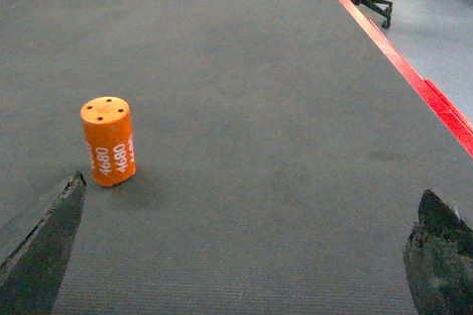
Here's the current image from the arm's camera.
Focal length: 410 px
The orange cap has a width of 4.3 centimetres.
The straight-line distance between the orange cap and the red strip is 45.6 centimetres.
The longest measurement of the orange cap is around 8.7 centimetres.
